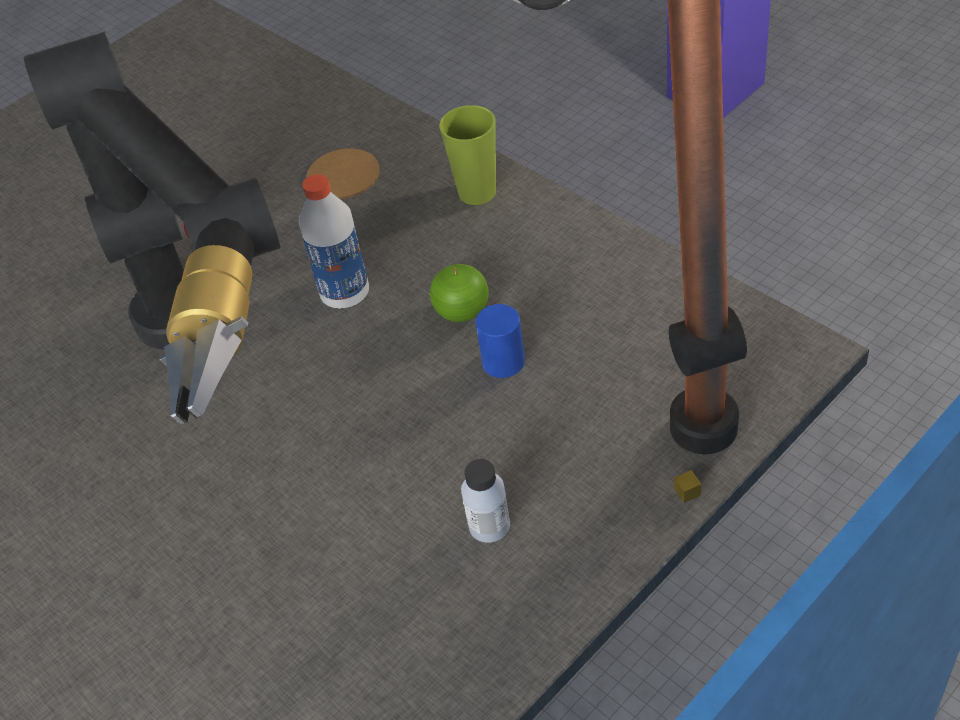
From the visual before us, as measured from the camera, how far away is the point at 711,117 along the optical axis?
107.2 centimetres

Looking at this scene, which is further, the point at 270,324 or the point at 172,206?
the point at 270,324

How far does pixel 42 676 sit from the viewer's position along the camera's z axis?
125.7 cm

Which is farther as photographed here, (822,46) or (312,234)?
(822,46)

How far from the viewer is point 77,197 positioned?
1743 mm

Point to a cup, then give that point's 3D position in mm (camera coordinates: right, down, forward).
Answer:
(471,151), at (-11, -258, 1567)

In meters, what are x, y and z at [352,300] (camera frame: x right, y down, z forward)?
(-0.156, -0.073, 1.543)

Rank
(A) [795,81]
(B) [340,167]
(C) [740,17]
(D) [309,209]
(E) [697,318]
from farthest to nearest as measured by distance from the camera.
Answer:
(A) [795,81]
(C) [740,17]
(B) [340,167]
(D) [309,209]
(E) [697,318]

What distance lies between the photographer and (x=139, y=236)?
1409 mm

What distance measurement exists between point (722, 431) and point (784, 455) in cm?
91.8

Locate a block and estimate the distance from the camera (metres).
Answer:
(687, 486), 1.298 metres

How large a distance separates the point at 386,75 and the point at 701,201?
2.036m

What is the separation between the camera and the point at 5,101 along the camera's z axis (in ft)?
10.305

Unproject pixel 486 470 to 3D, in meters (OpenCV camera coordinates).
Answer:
(0.006, 0.109, 1.246)

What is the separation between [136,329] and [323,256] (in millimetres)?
250

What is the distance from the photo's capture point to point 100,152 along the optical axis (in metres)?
1.349

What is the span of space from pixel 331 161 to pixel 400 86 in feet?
4.373

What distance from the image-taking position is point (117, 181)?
1.373 meters

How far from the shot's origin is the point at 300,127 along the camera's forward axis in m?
1.792
